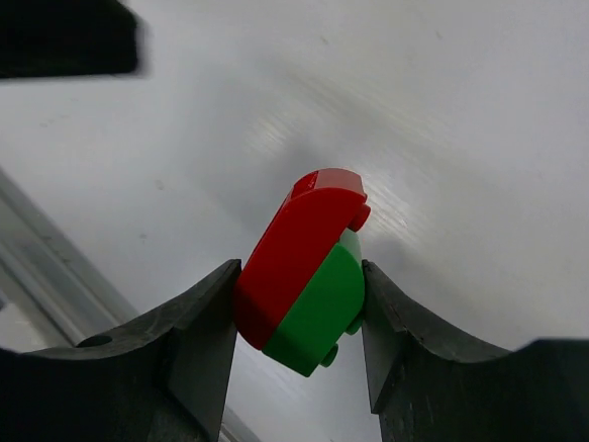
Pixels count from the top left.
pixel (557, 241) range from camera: 8.5 in
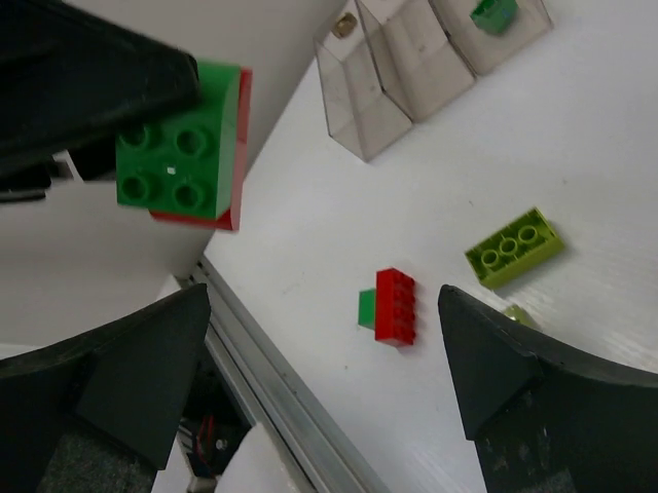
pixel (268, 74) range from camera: 27.9 in
